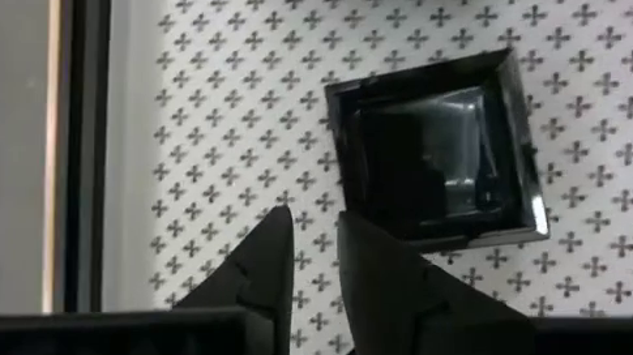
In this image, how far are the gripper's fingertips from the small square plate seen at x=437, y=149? approx. 6.5 cm
